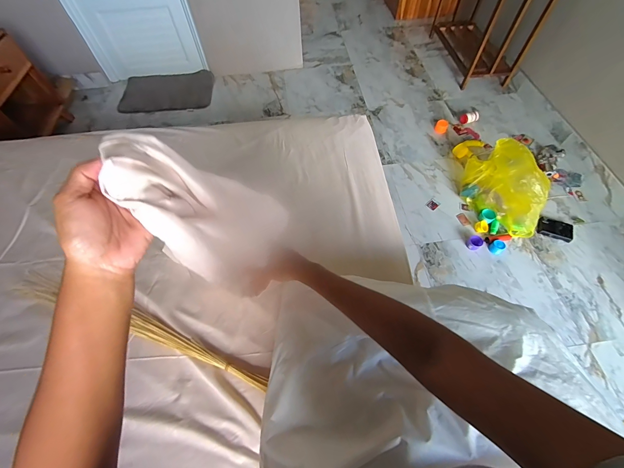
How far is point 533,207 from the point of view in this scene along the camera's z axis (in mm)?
1137

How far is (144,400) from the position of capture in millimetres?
544

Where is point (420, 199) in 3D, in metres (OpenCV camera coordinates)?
(0.516, -0.164, 1.345)

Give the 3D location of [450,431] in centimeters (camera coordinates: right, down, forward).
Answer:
(18.2, 25.9, 37.2)

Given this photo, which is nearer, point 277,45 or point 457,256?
point 457,256

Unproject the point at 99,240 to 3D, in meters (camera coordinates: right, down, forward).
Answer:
(-0.176, 0.005, 0.233)

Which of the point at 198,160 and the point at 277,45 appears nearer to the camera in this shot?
the point at 198,160

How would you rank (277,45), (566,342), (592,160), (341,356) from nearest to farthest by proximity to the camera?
(341,356) < (566,342) < (592,160) < (277,45)

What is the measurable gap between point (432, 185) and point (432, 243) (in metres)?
0.33

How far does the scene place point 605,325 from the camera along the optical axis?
1.02 meters

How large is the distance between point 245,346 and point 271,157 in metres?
0.53

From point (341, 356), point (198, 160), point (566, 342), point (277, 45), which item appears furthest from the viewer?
point (277, 45)

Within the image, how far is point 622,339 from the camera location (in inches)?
38.82

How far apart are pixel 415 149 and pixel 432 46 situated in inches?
38.24

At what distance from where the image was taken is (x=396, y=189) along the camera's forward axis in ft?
4.51

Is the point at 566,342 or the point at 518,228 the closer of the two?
the point at 566,342

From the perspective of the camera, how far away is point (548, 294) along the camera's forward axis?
3.604 feet

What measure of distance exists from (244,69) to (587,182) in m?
2.01

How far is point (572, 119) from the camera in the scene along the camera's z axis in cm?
139.2

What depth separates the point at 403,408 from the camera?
39.1 cm

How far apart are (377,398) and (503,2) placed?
192.1 cm

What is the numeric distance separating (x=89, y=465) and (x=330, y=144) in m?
0.83

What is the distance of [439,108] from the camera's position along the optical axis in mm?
1617
